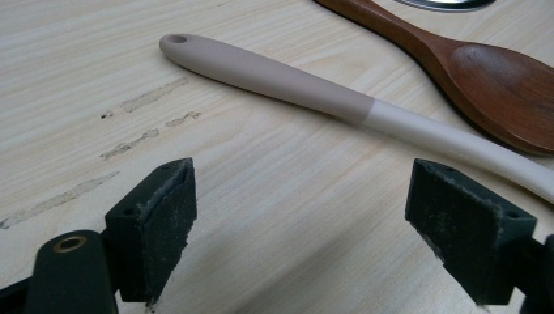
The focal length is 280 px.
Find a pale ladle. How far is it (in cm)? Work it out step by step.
Pixel: (275, 75)
Edges: (355, 124), (365, 96)
Size in the image = √((365 − 355)² + (124 − 96)²) = 30 px
True size ≈ 1.5 cm
Depth = focal length × true size ÷ size in the image = 280 × 1.5 ÷ 30 = 14.0 cm
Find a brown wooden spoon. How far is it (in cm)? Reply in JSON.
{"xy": [503, 84], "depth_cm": 17.3}
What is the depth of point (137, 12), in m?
0.196
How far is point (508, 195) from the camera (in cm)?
14.4
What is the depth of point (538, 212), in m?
0.140
